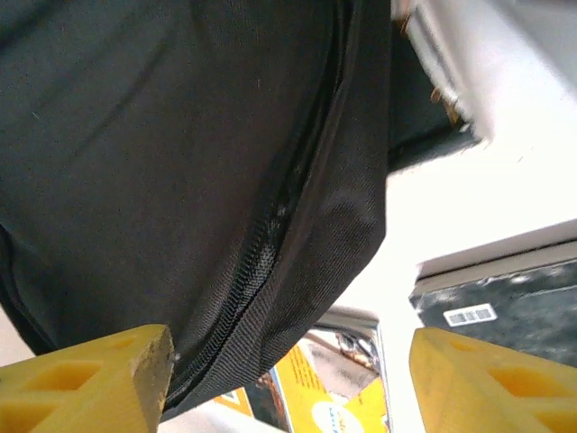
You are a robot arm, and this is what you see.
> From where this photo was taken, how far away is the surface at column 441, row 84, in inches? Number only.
6.4
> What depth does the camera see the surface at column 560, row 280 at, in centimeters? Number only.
16.7
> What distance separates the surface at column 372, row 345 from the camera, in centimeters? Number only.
25.2
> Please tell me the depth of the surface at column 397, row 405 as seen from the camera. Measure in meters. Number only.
0.273
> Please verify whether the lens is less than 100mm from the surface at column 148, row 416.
yes
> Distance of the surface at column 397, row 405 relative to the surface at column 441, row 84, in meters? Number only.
0.235
